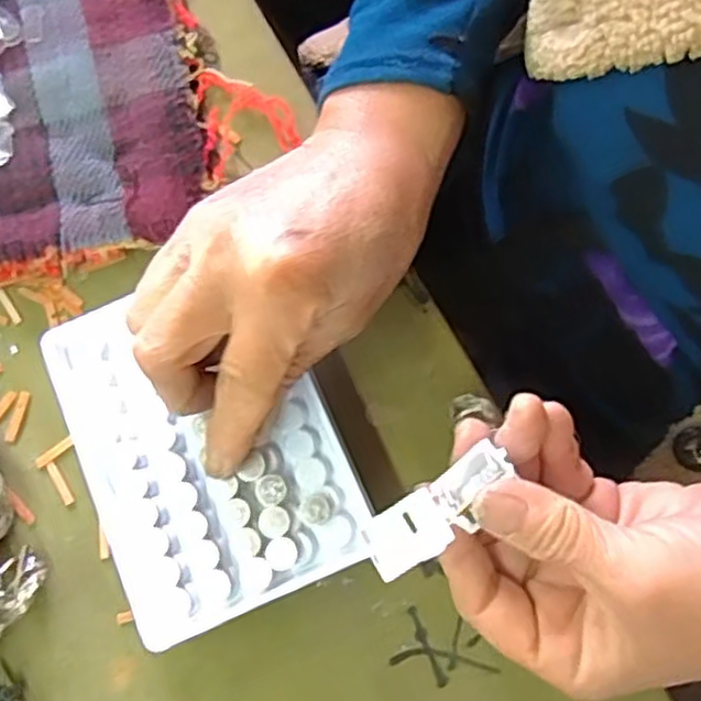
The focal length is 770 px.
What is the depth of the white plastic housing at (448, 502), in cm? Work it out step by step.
Edge pixels: (372, 563), (511, 462)
Real size ≈ 5.7 cm
Size in pixels = √((511 - 372)² + (563 - 462)²) = 172 px
Distance = focal length · real size / size in pixels = 770 · 5.7 / 172 = 25.5 cm
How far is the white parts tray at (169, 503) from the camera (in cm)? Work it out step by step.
Edge pixels: (124, 297), (263, 606)
Real size ≈ 13.1 cm
Size in pixels = √((263 - 124)² + (606 - 297)²) = 339 px
Distance = focal length · real size / size in pixels = 770 · 13.1 / 339 = 29.8 cm
